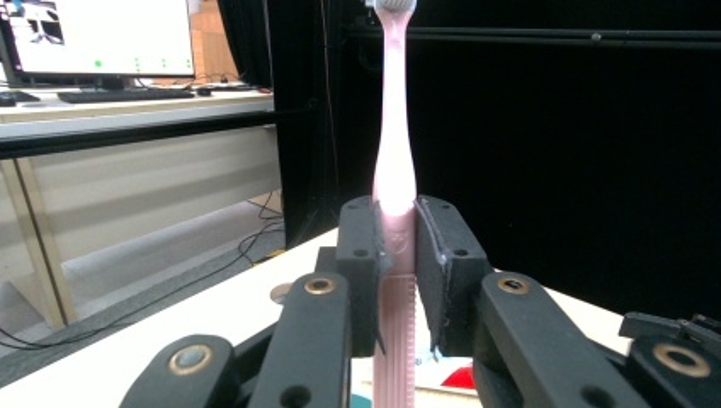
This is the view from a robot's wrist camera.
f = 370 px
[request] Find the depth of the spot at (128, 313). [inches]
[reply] 52.9in from the camera.
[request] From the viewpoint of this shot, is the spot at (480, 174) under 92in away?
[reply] yes
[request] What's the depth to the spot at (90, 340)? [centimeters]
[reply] It's 121.0cm away.
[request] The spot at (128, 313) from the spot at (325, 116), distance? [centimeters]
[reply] approx 103.8cm
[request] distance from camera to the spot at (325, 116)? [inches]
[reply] I'd estimate 57.0in.
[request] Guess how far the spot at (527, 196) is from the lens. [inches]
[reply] The depth is 45.1in.
